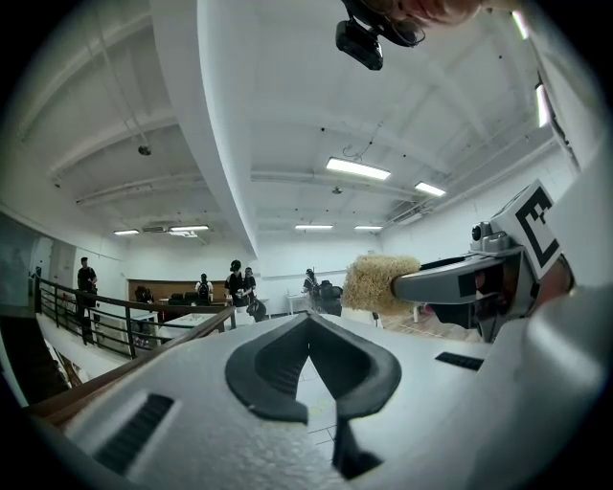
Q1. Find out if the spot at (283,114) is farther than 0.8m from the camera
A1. Yes.

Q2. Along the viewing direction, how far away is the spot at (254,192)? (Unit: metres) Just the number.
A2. 3.42

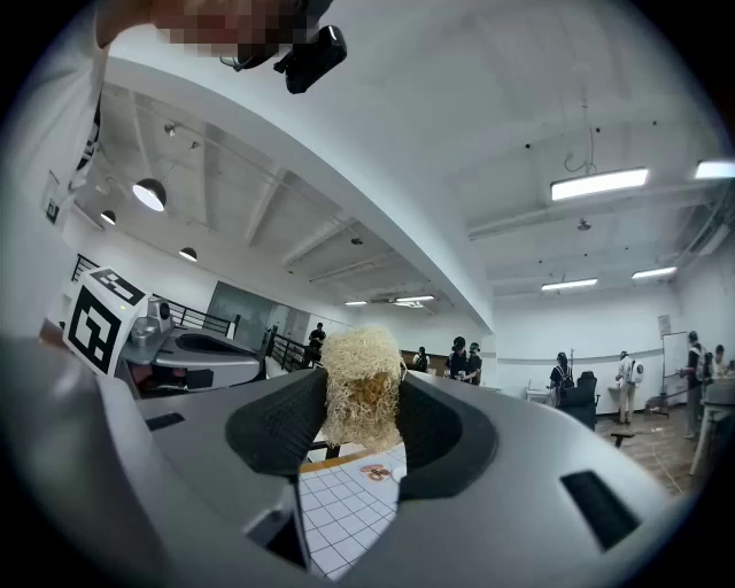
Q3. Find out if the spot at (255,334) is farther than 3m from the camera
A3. Yes.

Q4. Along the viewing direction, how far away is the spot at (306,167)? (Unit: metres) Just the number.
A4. 0.85

